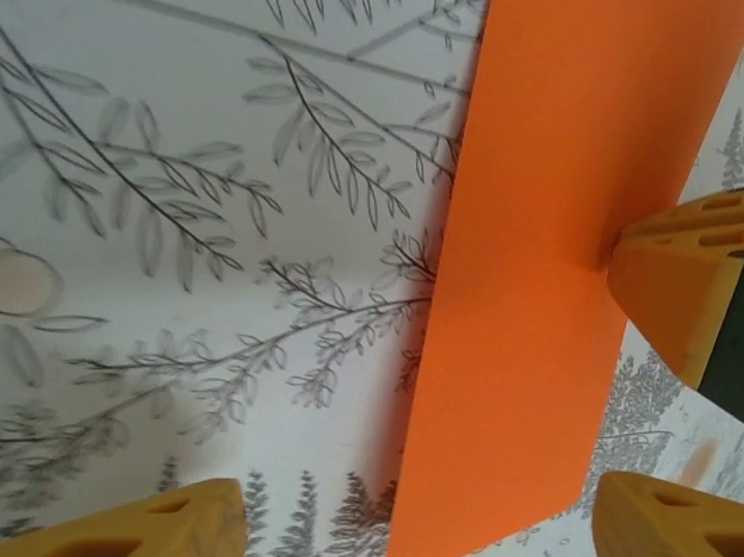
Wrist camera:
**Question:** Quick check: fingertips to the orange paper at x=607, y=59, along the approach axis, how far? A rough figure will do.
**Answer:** 8 centimeters

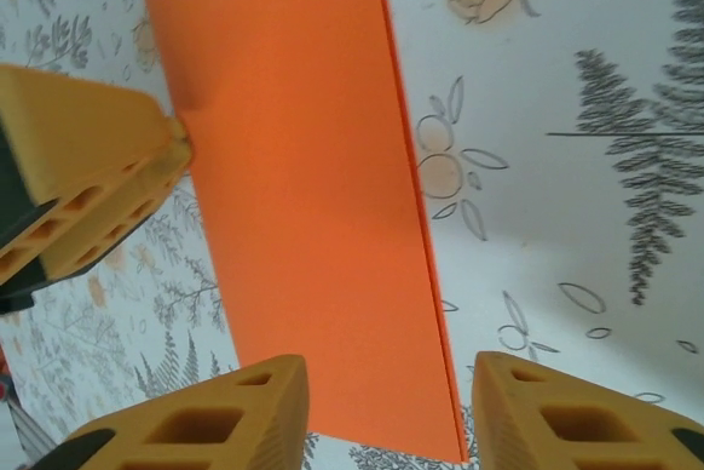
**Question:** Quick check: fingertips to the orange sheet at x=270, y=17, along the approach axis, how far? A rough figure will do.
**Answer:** 7 centimeters

